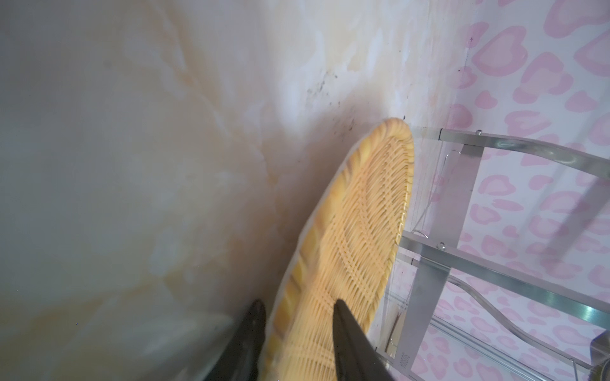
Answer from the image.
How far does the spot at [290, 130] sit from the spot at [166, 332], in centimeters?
7.1
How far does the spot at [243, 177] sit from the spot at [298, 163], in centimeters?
2.7
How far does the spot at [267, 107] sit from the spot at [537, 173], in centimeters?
63.7
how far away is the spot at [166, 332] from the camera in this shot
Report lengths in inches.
2.4
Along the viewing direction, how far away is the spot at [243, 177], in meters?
0.068
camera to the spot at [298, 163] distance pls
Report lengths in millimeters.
87
